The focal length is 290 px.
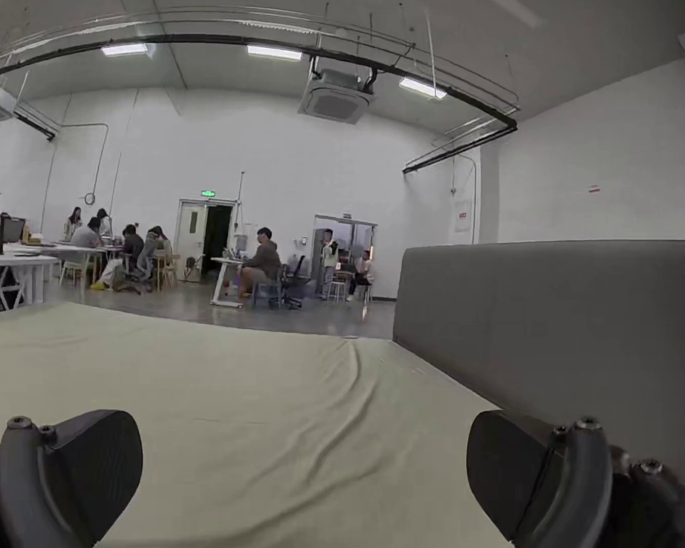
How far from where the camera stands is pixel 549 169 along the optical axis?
5.666 m

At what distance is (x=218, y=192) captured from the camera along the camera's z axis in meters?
6.470

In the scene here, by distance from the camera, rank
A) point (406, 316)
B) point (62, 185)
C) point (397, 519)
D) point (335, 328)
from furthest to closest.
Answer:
point (62, 185) → point (335, 328) → point (406, 316) → point (397, 519)

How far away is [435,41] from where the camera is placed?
13.724 feet

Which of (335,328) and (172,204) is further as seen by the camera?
(172,204)

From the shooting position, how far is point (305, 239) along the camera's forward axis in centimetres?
717.5

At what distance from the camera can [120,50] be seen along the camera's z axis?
11.946ft

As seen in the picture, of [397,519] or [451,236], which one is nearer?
[397,519]

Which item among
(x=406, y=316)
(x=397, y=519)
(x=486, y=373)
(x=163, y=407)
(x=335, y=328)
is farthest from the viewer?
(x=335, y=328)

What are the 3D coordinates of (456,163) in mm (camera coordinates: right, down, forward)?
(3561, -3318, 8073)

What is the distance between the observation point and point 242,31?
4.008 m

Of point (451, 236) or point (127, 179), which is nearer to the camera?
point (127, 179)

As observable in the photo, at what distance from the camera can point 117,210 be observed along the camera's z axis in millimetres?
5662

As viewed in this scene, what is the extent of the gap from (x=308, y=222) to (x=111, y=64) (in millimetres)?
6694

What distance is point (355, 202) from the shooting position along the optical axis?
7496 mm

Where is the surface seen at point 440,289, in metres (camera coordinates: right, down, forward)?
(0.411, 0.065, 1.166)

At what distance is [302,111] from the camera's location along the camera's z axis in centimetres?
412.0

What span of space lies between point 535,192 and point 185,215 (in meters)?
8.791

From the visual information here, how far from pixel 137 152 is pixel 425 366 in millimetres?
7993

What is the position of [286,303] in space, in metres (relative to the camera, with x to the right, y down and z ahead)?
(-1.025, 0.549, 5.260)

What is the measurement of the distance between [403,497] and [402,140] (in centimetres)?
861.2

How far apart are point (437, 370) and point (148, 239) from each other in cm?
472.7

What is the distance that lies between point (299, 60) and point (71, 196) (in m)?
6.818
